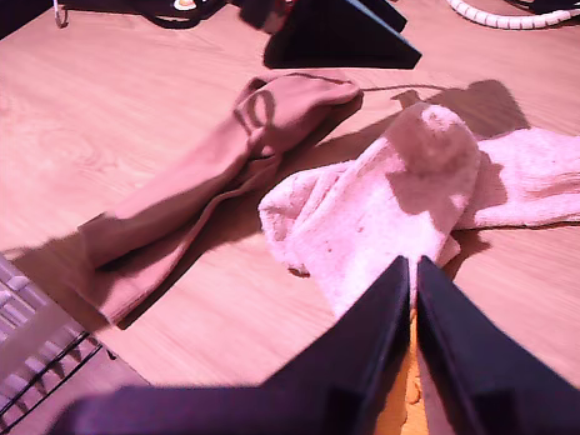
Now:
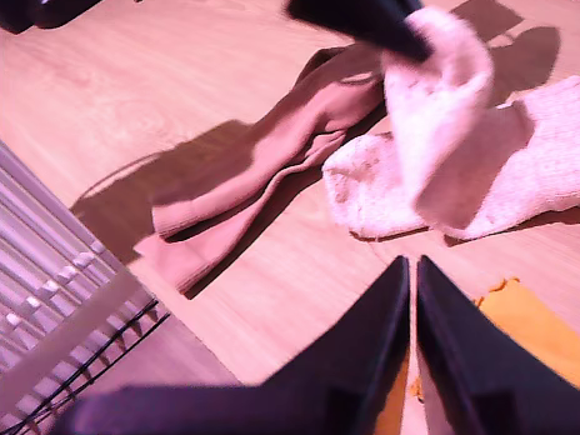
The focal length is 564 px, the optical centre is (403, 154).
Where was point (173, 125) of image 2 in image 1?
[101, 153]
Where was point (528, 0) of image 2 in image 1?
[454, 29]
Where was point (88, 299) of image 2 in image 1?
[4, 341]
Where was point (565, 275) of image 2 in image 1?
[494, 286]
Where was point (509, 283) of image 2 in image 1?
hidden
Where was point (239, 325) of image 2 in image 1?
[175, 353]
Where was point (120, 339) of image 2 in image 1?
[40, 382]
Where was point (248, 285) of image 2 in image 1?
[184, 312]
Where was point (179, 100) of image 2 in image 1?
[107, 128]
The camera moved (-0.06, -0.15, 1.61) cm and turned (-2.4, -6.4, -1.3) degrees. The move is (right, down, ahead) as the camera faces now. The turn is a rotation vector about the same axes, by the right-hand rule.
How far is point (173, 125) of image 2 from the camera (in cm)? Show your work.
In image 1: (101, 153)
Lens distortion: small
With the camera's turn undone = (101, 153) rotated by (2.4, 6.4, 1.3) degrees = (178, 124)
Parallax in x = 178 - 173 = 5 px, too small to triangulate
Depth by eye ≈ 53.1 cm
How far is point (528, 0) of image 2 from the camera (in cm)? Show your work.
In image 1: (454, 29)
Lens distortion: small
With the camera's turn undone = (454, 29) rotated by (2.4, 6.4, 1.3) degrees = (523, 4)
Parallax in x = 523 - 528 = -5 px, too small to triangulate
Depth by eye ≈ 52.9 cm
